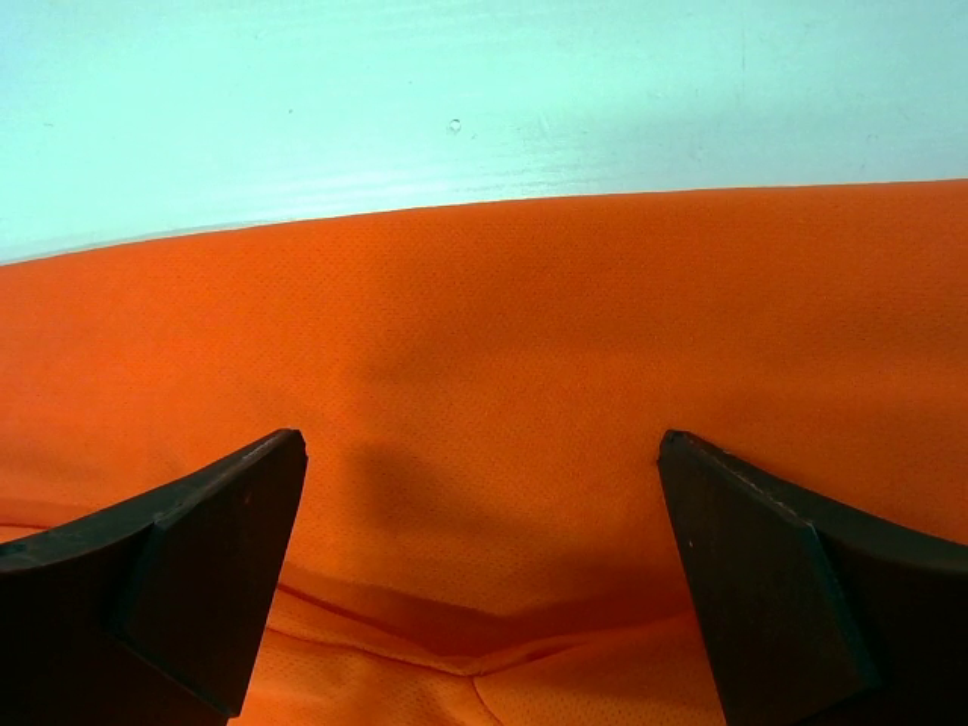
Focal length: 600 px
Prompt: What's the depth to the orange cloth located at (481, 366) in mm? Use a full sentence.
Response: In camera coordinates, the orange cloth has a depth of 152mm.

